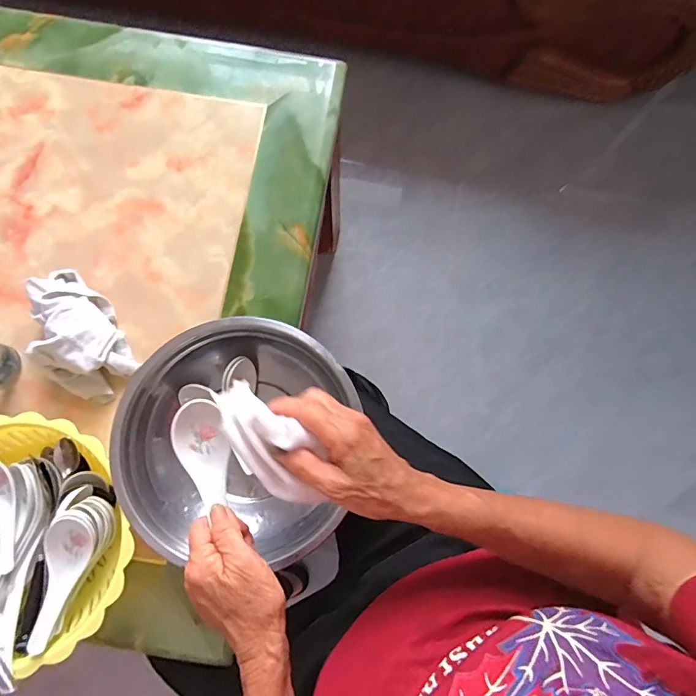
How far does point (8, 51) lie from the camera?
2.045 ft

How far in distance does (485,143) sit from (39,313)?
41.18 inches

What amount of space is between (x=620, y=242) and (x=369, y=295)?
0.65 meters

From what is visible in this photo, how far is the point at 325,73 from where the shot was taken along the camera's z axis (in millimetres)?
619

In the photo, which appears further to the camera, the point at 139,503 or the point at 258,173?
the point at 258,173

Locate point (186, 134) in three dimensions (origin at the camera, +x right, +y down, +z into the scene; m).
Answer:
(-0.218, -0.288, 0.600)

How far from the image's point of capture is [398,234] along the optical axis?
3.782 feet

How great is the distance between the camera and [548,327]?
1.30 metres

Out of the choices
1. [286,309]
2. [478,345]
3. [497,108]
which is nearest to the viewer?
[286,309]

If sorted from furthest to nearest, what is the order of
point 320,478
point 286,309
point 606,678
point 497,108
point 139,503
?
point 497,108
point 286,309
point 139,503
point 320,478
point 606,678

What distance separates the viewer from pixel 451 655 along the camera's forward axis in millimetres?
311

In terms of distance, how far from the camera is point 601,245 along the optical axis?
1.15m

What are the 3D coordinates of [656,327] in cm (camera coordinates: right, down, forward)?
(83.6, -5.6, 120.7)

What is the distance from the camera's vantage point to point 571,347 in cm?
131.2

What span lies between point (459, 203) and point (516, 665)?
3.605ft

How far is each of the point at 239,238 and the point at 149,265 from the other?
11.9 centimetres

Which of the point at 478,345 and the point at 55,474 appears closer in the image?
the point at 55,474

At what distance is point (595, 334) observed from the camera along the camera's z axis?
1276 millimetres

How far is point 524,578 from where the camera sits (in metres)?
0.36

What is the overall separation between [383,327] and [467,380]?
219 millimetres

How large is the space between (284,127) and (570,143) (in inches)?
45.57

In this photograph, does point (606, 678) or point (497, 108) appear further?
point (497, 108)

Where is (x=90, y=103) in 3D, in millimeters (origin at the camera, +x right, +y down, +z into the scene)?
(-351, -333, 607)
